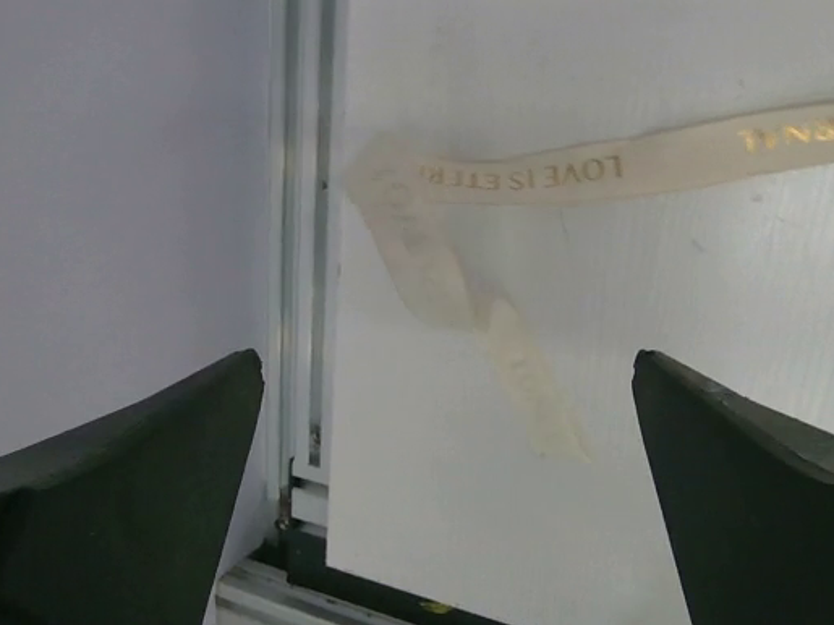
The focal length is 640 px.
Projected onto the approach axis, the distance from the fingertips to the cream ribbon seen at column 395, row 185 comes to 6.3 in.
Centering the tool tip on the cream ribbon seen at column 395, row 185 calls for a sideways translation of 1.1 in to the left.
